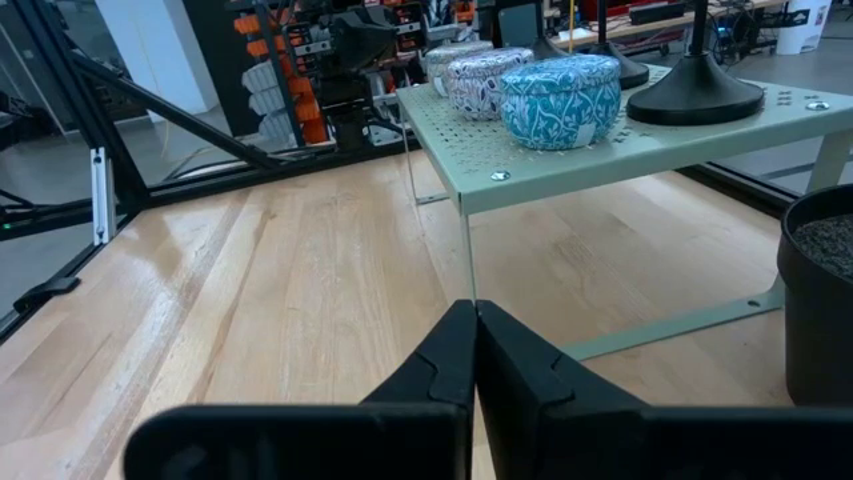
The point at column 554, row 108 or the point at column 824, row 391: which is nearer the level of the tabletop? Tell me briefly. The point at column 824, row 391 is lower.
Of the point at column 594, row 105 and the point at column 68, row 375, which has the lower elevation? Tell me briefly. The point at column 68, row 375 is lower.
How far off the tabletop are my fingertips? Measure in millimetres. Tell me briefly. I'd estimate 148 millimetres.
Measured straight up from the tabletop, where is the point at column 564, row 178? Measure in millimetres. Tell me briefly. It's 133 millimetres up.
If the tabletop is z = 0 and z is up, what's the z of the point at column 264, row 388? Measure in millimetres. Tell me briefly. Its height is 0 millimetres.
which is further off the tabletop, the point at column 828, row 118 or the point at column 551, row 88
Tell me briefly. It's the point at column 551, row 88.
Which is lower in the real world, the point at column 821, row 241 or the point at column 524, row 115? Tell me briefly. It's the point at column 821, row 241.
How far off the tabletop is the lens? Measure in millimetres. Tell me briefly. It's 219 millimetres up.
